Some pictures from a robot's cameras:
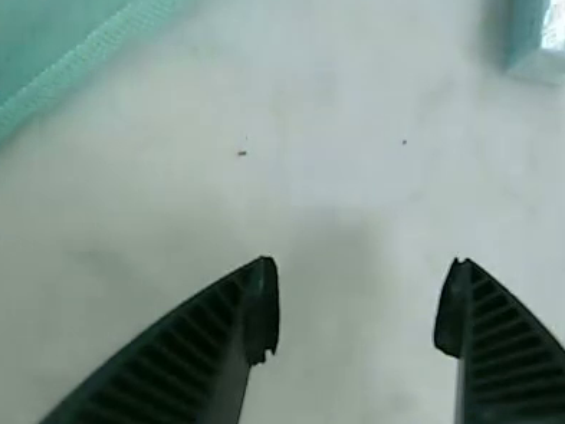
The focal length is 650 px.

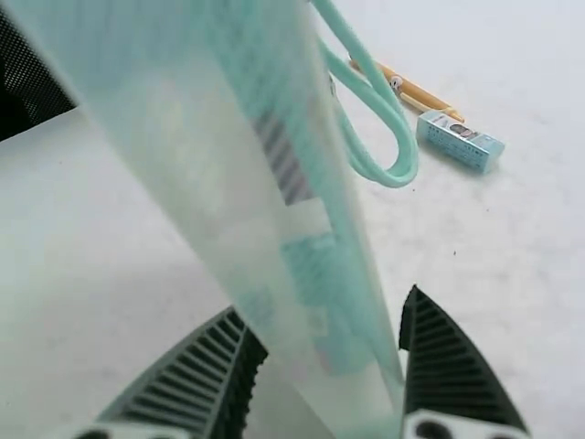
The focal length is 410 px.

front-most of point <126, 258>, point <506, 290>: point <506, 290>
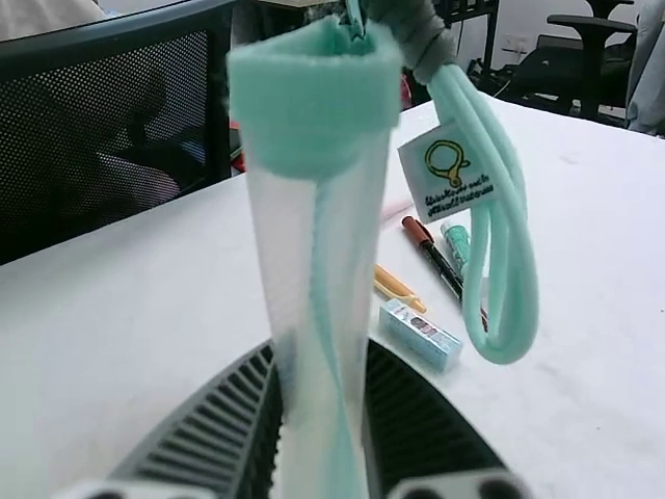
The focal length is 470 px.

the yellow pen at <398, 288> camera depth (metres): 0.353
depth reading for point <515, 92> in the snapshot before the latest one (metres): 0.273
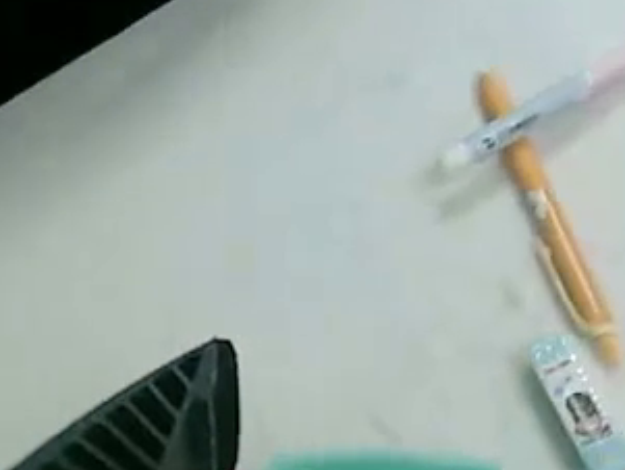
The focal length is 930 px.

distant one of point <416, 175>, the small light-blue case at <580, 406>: point <416, 175>
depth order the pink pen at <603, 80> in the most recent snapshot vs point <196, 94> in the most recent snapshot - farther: point <196, 94> in the most recent snapshot
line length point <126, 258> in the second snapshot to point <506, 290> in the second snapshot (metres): 0.219
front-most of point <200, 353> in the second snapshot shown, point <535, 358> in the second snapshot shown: point <200, 353> in the second snapshot shown
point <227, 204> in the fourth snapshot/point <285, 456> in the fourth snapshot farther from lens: point <227, 204> in the fourth snapshot
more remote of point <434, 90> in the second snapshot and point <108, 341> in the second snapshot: point <434, 90> in the second snapshot
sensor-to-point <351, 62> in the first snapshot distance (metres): 0.185
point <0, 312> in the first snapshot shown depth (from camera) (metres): 0.171
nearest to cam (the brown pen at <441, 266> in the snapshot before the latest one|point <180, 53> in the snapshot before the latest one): brown pen at <441, 266> in the snapshot before the latest one
